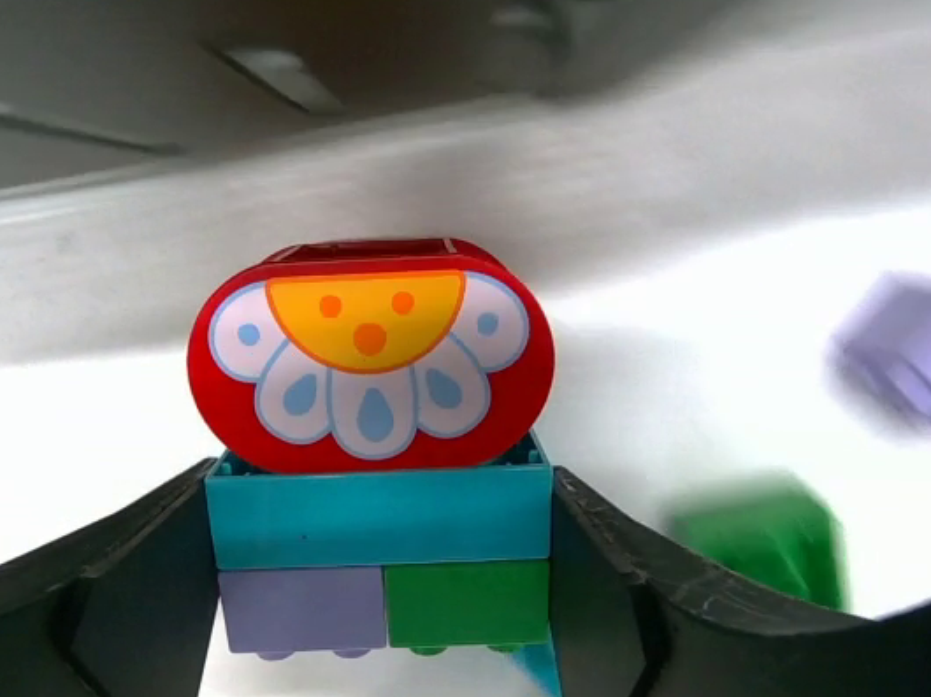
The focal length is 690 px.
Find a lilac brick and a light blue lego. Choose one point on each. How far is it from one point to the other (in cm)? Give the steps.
Lilac brick: at (278, 613), depth ≈ 13.3 cm
Light blue lego: at (485, 513), depth ≈ 12.7 cm
Difference in the image plane ≈ 4.4 cm
Depth difference = 13.3 − 12.7 = 0.6 cm
Total distance = √(difference in the image plane² + depth difference²) = √(4.4² + 0.6²) = 4.4 cm
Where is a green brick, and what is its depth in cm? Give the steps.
Location: (459, 604)
Opposite edges: (387, 609), (546, 602)
Span in pixels = √((546 − 387)² + (609 − 602)²) = 159 px
Real span ≈ 3.1 cm
Depth = focal length × real span / span in pixels = 690 × 3.1 / 159 = 13.5 cm
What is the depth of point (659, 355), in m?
0.171
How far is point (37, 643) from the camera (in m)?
0.073
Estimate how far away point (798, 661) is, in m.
0.049
